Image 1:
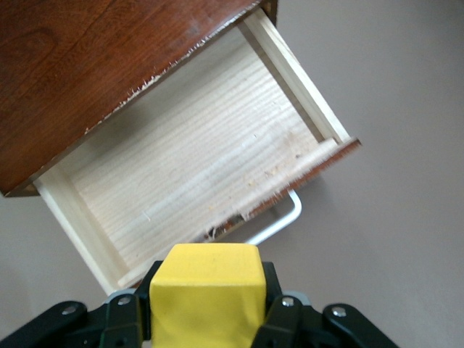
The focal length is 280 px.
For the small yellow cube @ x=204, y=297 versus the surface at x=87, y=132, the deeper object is the surface at x=87, y=132.
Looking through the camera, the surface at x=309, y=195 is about 46.3 cm away.
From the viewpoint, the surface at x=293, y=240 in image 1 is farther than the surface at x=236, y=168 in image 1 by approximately 10.8 cm.
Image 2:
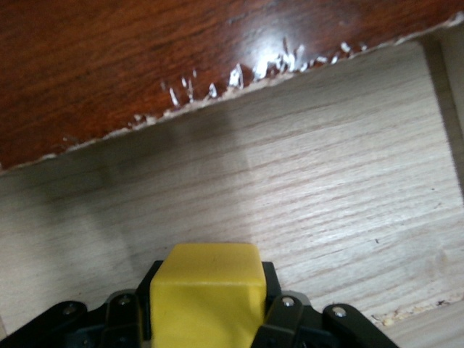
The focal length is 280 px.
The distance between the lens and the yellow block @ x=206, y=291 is 11.9 cm.
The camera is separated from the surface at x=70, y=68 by 8.1 cm.
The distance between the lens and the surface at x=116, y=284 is 17.0 cm.
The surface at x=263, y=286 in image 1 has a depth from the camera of 12.0 cm.
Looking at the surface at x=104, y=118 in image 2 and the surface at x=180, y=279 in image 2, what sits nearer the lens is the surface at x=104, y=118 in image 2.
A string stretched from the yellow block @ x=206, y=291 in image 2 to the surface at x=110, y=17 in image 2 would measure 10.5 cm.
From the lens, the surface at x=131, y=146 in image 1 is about 36.3 cm away.
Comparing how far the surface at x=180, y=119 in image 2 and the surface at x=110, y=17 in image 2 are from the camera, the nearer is the surface at x=110, y=17 in image 2.
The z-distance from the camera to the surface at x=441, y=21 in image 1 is 45.0 cm.
